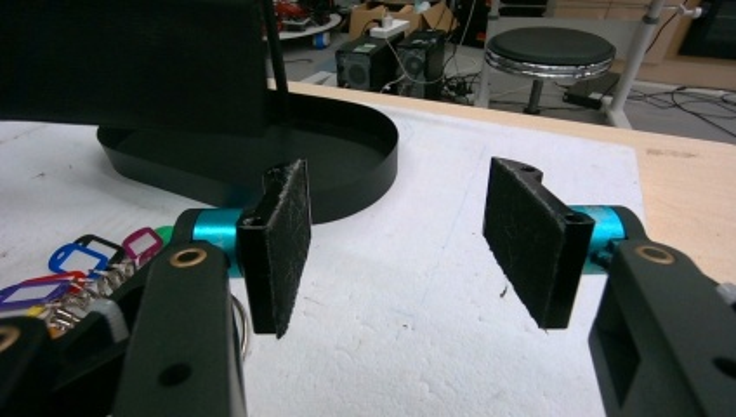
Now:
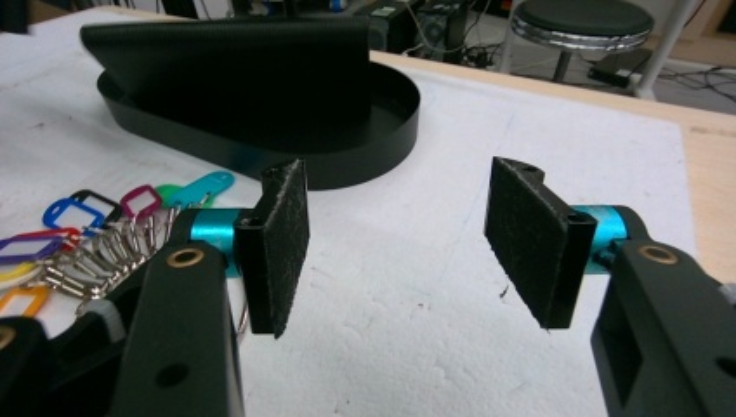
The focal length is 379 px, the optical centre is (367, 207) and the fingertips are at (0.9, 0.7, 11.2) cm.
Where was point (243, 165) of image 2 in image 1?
[238, 205]
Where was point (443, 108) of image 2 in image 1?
[421, 143]
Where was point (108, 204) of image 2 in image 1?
[111, 247]
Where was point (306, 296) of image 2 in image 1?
[300, 323]
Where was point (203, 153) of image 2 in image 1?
[199, 195]
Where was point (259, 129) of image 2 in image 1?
[250, 170]
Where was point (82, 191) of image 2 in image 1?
[85, 236]
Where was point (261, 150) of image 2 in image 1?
[252, 189]
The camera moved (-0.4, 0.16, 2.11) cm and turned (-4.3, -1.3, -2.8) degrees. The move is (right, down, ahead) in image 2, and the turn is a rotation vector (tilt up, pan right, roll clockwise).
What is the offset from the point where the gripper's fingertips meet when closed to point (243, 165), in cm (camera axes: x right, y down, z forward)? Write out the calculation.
In image 1: (238, 205)
Lens distortion: small
Corrected for the turn = (238, 205) rotated by (4.3, 1.3, 2.8) degrees = (248, 171)
Shift in y = 171 - 165 = 6 px, too small to triangulate
Depth ~ 25.9 cm
Right of the camera = (x - centre x) * depth / focal length = (243 - 367) * 25.9 / 379 = -8.5 cm
Down from the camera = (y - centre y) * depth / focal length = (165 - 207) * 25.9 / 379 = -2.9 cm
From the fingertips = (right, down, depth) - fingertips = (-8.5, -2.9, 25.9) - (0.9, 0.7, 11.2) = (-9.4, -3.6, 14.7) cm
Would closing now pinch that exact spot? no
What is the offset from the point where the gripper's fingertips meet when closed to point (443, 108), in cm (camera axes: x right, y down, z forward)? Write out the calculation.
In image 1: (421, 143)
Lens distortion: small
Corrected for the turn = (421, 143) rotated by (4.3, 1.3, 2.8) degrees = (435, 116)
Shift in x = 435 - 443 = -8 px, too small to triangulate
Depth ~ 33.4 cm
Right of the camera = (x - centre x) * depth / focal length = (443 - 367) * 33.4 / 379 = 6.7 cm
Down from the camera = (y - centre y) * depth / focal length = (108 - 207) * 33.4 / 379 = -8.7 cm
From the fingertips = (right, down, depth) - fingertips = (6.7, -8.7, 33.4) - (0.9, 0.7, 11.2) = (5.8, -9.4, 22.2) cm
Would closing now pinch that exact spot? no
